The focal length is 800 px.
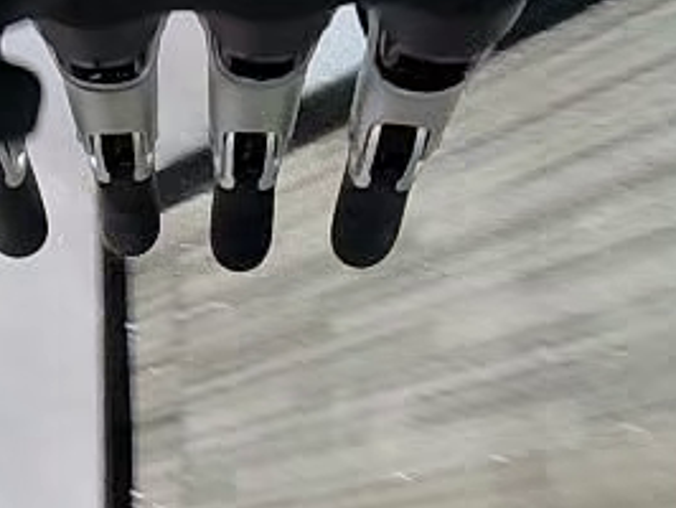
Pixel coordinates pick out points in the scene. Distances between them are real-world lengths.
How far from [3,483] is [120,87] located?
56.1cm

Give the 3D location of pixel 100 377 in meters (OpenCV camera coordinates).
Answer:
(-0.238, 0.119, 0.784)

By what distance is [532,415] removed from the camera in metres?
0.68

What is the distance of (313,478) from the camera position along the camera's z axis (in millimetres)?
730

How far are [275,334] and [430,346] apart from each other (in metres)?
0.16

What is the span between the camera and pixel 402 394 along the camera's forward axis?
2.396 feet

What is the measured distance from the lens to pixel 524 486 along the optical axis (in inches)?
25.86

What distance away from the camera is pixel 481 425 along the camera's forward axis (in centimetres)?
69.2

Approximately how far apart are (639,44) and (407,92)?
681mm

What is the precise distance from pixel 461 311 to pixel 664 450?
197 millimetres

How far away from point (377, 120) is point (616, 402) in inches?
21.89

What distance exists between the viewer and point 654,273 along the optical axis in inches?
27.27

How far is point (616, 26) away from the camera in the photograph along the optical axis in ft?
2.61

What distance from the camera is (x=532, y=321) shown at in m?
0.71

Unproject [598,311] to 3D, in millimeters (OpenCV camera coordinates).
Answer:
(203, 50, 696)

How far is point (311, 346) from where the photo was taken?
0.79 metres

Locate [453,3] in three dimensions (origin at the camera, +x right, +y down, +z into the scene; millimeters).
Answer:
(12, -27, 104)
